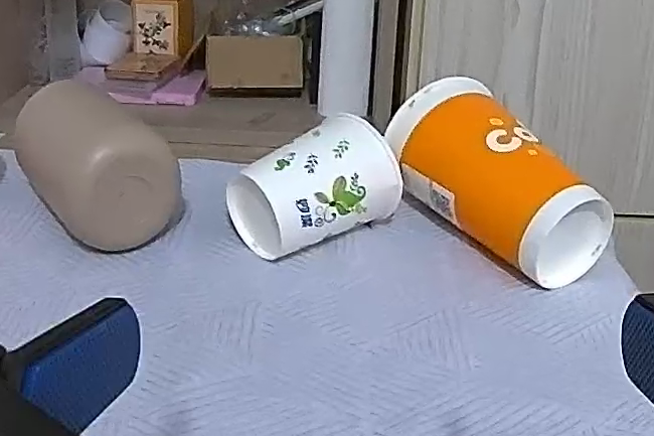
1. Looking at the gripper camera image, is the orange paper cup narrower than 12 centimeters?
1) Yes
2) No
1
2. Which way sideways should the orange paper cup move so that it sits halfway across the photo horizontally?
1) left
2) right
1
